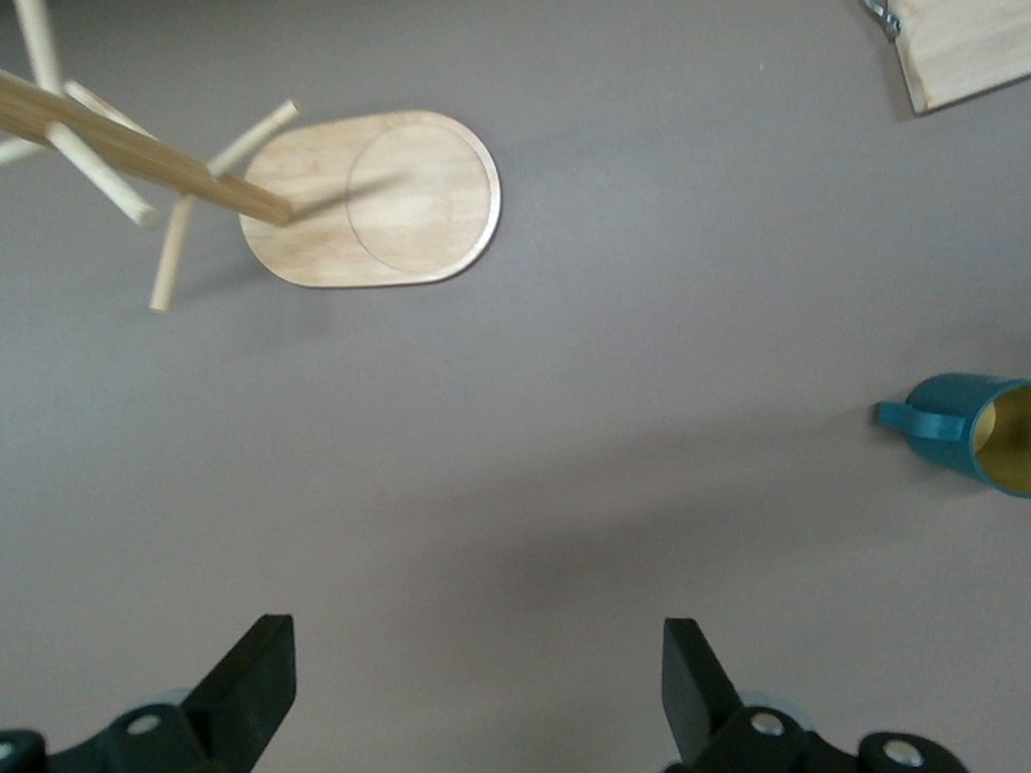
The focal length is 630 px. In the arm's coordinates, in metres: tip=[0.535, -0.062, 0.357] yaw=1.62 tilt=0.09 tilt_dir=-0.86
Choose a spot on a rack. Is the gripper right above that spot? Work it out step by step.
Rack: at (371, 197)
Spot straight below the gripper: (540, 404)
Error right in the picture ≈ -0.135 m
Error up in the picture ≈ 0.173 m
Picture right, in the arm's axes = (cos(yaw), sin(yaw)) = (cos(1.62), sin(1.62)) = (-0.049, 0.999)
Picture up, in the arm's axes = (-sin(yaw), cos(yaw)) = (-0.999, -0.049)
Move = error right · picture right + error up · picture up = -0.135 · (-0.049, 0.999) + 0.173 · (-0.999, -0.049) = (-0.166, -0.143) m
Goal = tip + move = (0.535, -0.062) + (-0.166, -0.143) = (0.369, -0.205) m
Distance to move = √((-0.166)² + (-0.143)²) = 0.219 m
Lined up (within 0.02 m)? 0.219 ≥ 0.02, so no
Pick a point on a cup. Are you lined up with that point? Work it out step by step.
Cup: at (965, 432)
Spot straight below the gripper: (540, 404)
Error right in the picture ≈ 0.293 m
Error up in the picture ≈ -0.007 m
Picture right, in the arm's axes = (cos(yaw), sin(yaw)) = (cos(1.62), sin(1.62)) = (-0.049, 0.999)
Picture up, in the arm's axes = (-sin(yaw), cos(yaw)) = (-0.999, -0.049)
Move = error right · picture right + error up · picture up = 0.293 · (-0.049, 0.999) + (-0.007) · (-0.999, -0.049) = (-0.007, 0.293) m
Goal = tip + move = (0.535, -0.062) + (-0.007, 0.293) = (0.528, 0.231) m
Distance to move = √((-0.007)² + 0.293²) = 0.293 m
Lined up (within 0.02 m)? 0.293 ≥ 0.02, so no
